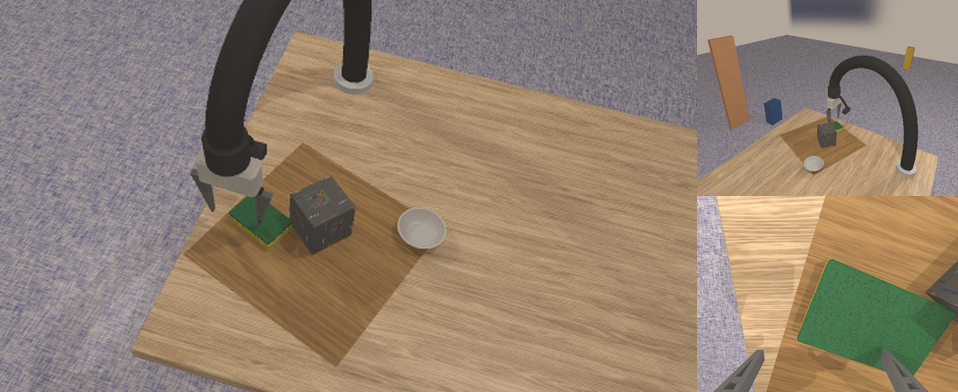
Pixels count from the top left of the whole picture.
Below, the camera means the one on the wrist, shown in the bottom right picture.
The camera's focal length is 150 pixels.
Prompt: Is point column 786, row 330 further away from the camera than the sponge at column 871, row 319?
Response: Yes

Prompt: Measure the sponge at column 871, row 319 to point column 934, row 359, straight line. Roughly is fine.
Response: About 0.10 meters

Prompt: Report the point-to-point distance between point column 910, row 336 and point column 898, row 224. Roughly is fine.
Response: About 0.09 meters

Prompt: Okay, point column 934, row 359 versus point column 898, row 224: which one's closer to the camera?
Response: Point column 898, row 224

Prompt: What distance is there between point column 786, row 330 and point column 907, row 356? Roughly is fine.
Response: About 0.10 meters

